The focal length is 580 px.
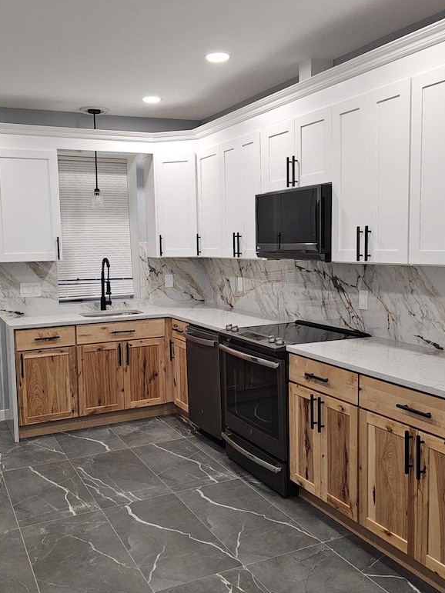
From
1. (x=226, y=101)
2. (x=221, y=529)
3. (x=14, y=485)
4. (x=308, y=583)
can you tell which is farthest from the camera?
(x=226, y=101)

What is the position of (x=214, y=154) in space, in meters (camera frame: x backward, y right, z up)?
(-4.63, -0.06, 1.12)

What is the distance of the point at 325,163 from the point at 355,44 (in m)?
0.80

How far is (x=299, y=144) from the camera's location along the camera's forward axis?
11.7ft

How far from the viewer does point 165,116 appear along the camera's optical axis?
5391 millimetres

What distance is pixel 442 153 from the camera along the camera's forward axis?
2.59 m

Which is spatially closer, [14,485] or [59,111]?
[14,485]

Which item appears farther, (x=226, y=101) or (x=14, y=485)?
(x=226, y=101)

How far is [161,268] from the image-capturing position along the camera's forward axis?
18.1ft

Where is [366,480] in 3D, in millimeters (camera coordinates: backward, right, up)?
(-2680, 664, -847)

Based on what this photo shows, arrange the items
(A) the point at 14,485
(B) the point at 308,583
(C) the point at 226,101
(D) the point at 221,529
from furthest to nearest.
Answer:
(C) the point at 226,101 → (A) the point at 14,485 → (D) the point at 221,529 → (B) the point at 308,583

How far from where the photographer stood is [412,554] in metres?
2.42

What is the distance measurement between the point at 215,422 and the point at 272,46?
8.12ft

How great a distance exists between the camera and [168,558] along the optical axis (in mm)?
2713

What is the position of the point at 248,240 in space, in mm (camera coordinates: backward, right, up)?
(-4240, 187, 407)

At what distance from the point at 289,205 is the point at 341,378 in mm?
1221

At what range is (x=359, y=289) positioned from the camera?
359cm

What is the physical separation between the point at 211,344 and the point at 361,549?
5.67 ft

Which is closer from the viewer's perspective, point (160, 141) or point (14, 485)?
point (14, 485)

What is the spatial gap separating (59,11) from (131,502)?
2631 mm

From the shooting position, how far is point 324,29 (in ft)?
10.7

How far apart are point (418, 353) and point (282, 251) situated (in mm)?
1092

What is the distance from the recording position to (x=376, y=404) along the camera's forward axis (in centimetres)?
259
